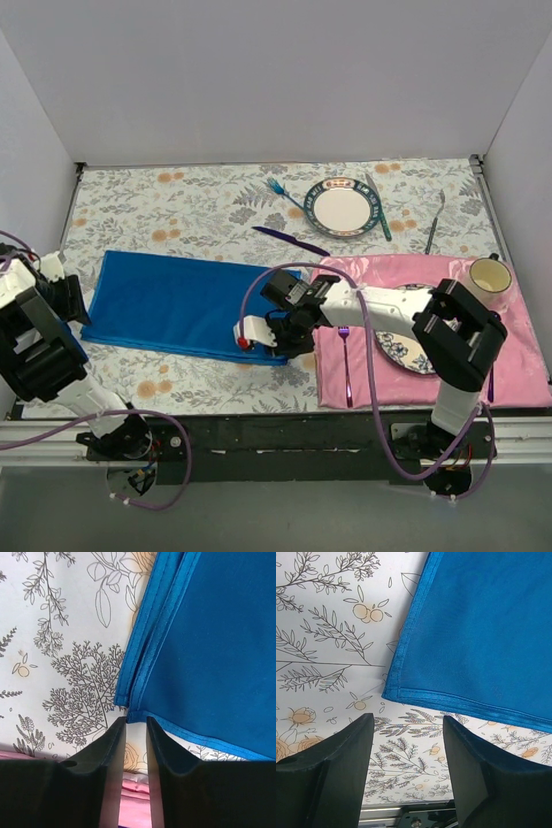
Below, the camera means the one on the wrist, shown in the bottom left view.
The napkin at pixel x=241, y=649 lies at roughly 13.3 cm from the camera.
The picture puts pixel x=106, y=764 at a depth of 7.1 cm.
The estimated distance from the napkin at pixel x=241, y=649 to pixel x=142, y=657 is 5.9 cm.
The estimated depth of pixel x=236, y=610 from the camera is 12.4 cm.
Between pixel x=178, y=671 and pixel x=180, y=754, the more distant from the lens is pixel x=178, y=671.
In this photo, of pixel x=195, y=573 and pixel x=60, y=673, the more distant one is pixel x=60, y=673.
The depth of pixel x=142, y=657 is 13.6 cm.
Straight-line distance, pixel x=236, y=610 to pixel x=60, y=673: 11.2 cm.
